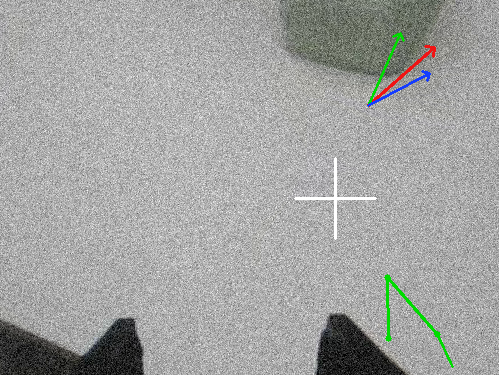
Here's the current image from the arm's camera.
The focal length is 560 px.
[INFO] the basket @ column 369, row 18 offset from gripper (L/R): 0.129 m to the right.
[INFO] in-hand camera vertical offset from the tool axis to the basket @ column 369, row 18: 0.025 m up.
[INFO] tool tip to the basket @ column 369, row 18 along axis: 0.407 m.
